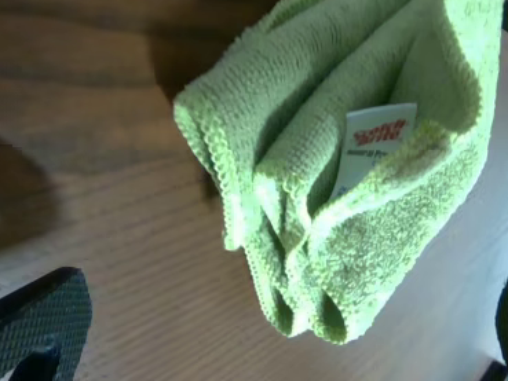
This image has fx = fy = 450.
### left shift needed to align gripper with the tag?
Nope.

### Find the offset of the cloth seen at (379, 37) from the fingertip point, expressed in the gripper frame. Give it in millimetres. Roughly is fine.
27 mm right, 41 mm up and 57 mm forward.

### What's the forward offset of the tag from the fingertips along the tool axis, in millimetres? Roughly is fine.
Approximately 36 mm.

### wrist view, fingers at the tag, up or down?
Up.

